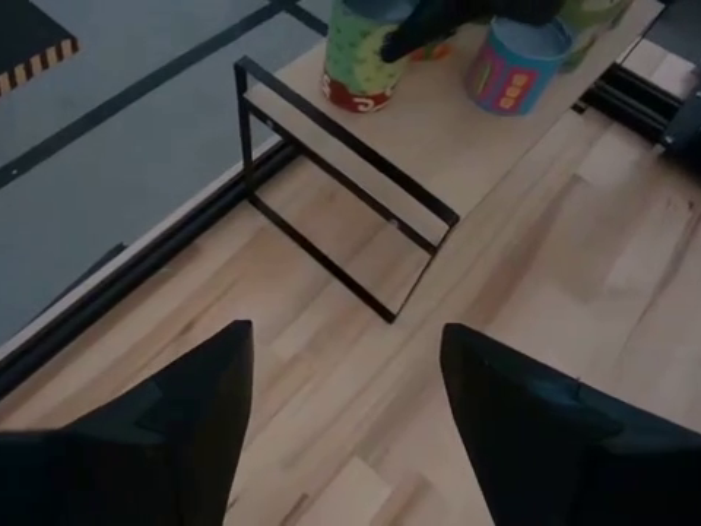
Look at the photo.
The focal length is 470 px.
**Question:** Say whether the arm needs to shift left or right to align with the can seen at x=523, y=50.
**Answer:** The can seen at x=523, y=50? right.

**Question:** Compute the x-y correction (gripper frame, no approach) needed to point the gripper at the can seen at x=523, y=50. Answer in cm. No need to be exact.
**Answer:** The gripper should go 14 cm to the right and 9 cm up.

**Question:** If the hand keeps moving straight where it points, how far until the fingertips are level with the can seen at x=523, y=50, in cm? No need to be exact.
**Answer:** Looks like 28 cm.

